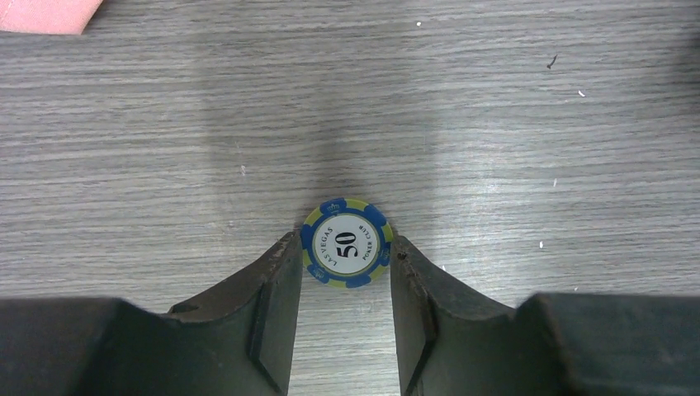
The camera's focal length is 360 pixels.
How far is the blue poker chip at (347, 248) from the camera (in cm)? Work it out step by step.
Real size ~ 3.9 cm
Opposite edges: (347, 199), (347, 287)
Apparent size = 287 - 199 = 88 px
Distance from the camera = focal length * real size / apparent size = 360 * 3.9 / 88 = 16.0 cm
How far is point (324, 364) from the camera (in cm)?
16.6
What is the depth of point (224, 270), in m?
0.15
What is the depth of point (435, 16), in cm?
13.1
